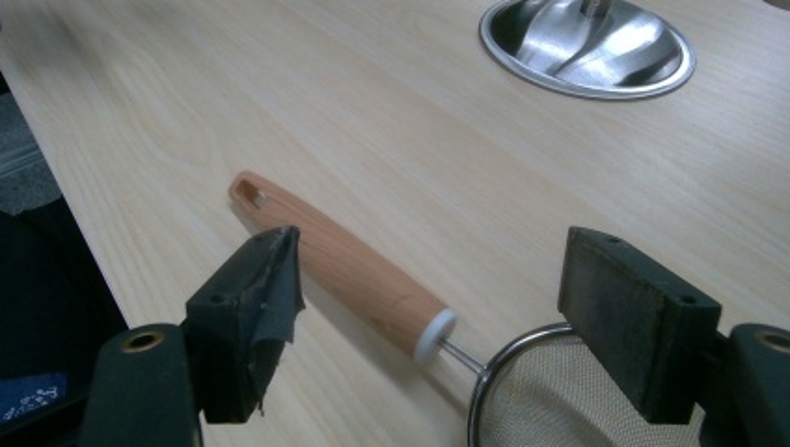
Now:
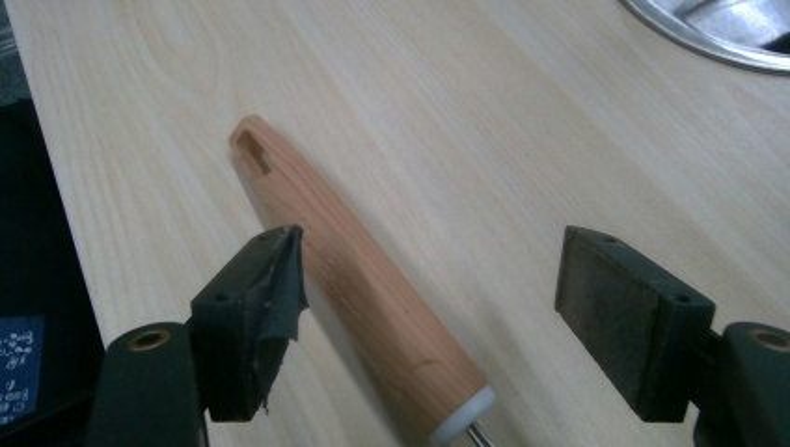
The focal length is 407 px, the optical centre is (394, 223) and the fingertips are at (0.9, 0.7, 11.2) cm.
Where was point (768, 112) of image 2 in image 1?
[638, 135]
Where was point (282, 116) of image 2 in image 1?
[266, 172]
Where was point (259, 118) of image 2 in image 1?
[251, 172]
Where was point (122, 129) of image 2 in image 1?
[137, 198]
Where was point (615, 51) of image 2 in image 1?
[509, 100]
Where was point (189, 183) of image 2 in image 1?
[198, 228]
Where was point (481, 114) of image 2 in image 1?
[417, 152]
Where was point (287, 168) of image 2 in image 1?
[281, 198]
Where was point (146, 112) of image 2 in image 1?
[156, 184]
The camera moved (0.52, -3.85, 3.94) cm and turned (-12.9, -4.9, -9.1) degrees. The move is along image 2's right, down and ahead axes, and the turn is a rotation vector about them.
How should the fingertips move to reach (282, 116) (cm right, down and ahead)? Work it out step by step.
Same point in image 1: (266, 172)
Lens distortion: small
Corrected for the turn = (266, 172) rotated by (12.9, 4.9, 9.1) degrees = (314, 59)
Parallax in y = 59 - 116 = -57 px
Pixels from centre = 59 - 223 = -164 px
Depth = (focal length * move down - pixels from centre * move ahead) / parallax = (407 * (-3.85) - (-164) * 3.94) / (-57) = (-1566.95 - (-646.16)) / (-57) = -920.79 / (-57) = 16.2 cm
Right of the camera = (x - centre x) * depth / focal length = (282 - 394) * 16.2 / 407 = -4.5 cm
Down from the camera = (y - centre y) * depth / focal length = (116 - 223) * 16.2 / 407 = -4.3 cm
Offset = (right, down, depth) - fingertips = (-4.5, -4.3, 16.2) - (0.9, 0.7, 11.2) = (-5.4, -5.0, 5.0) cm
Would the fingertips close on that exact spot? no
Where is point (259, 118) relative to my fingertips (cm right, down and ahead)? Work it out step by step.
Same point in image 1: (251, 172)
Lens distortion: small
Corrected for the turn = (251, 172) rotated by (12.9, 4.9, 9.1) degrees = (299, 57)
Parallax in y = 57 - 118 = -61 px
Pixels from centre = 57 - 223 = -166 px
Depth = (focal length * move down - pixels from centre * move ahead) / parallax = (407 * (-3.85) - (-166) * 3.94) / (-61) = (-1566.95 - (-654.04)) / (-61) = -912.91 / (-61) = 15.0 cm
Right of the camera = (x - centre x) * depth / focal length = (259 - 394) * 15.0 / 407 = -5.0 cm
Down from the camera = (y - centre y) * depth / focal length = (118 - 223) * 15.0 / 407 = -3.9 cm
Offset = (right, down, depth) - fingertips = (-5.0, -3.9, 15.0) - (0.9, 0.7, 11.2) = (-5.9, -4.6, 3.8) cm
Would the fingertips close on that exact spot? no
